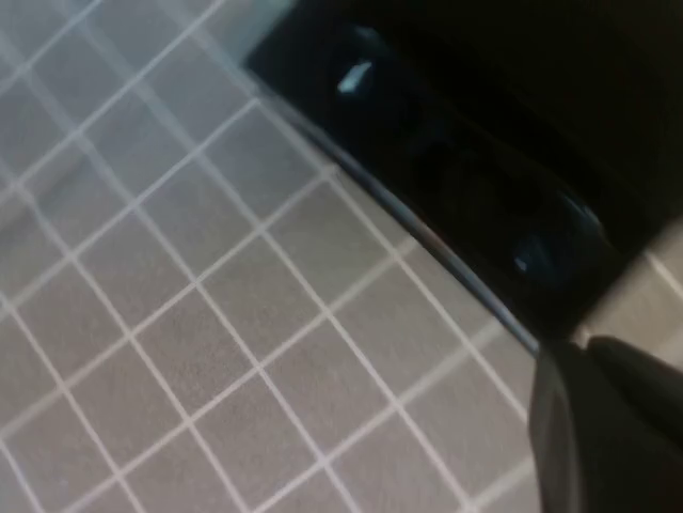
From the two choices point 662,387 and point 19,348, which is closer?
point 662,387

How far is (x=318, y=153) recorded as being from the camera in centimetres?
31.2

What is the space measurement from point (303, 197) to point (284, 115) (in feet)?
0.138

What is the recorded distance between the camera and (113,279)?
12.54 inches

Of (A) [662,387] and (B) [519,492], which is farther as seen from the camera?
(B) [519,492]

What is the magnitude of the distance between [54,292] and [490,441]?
0.219 m

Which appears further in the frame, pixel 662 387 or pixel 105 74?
pixel 105 74

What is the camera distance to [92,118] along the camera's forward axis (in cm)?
33.3

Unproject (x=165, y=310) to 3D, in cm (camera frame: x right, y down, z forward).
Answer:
(-8.3, 1.9, 31.2)

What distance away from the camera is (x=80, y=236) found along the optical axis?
0.325 metres

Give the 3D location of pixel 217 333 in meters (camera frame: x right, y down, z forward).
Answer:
(-0.058, 0.030, 0.305)

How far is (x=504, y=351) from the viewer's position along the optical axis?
0.919ft

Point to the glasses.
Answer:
(448,176)

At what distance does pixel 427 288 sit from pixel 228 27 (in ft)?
0.541

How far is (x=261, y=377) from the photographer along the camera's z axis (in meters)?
0.298

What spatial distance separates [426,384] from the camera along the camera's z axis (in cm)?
28.6

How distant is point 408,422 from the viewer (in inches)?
11.22
